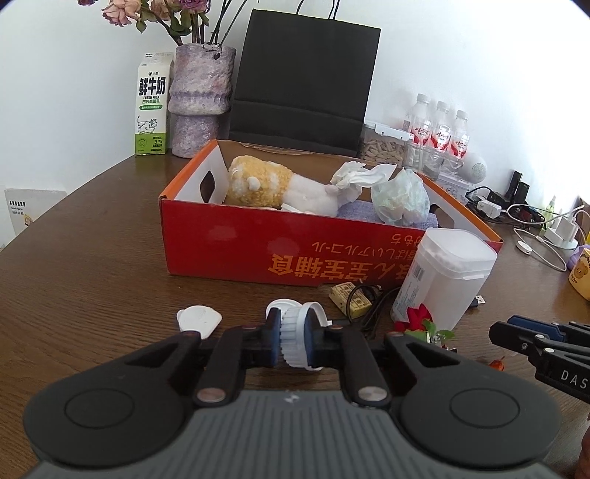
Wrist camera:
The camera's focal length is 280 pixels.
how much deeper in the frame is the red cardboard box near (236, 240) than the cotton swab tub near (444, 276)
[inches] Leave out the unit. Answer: 1.5
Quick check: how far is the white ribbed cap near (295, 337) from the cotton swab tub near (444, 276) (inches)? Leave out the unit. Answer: 4.4
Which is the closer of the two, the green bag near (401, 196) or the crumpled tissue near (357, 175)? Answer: green bag
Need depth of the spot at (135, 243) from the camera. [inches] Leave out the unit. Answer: 9.9
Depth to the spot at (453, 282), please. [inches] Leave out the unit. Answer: 6.5
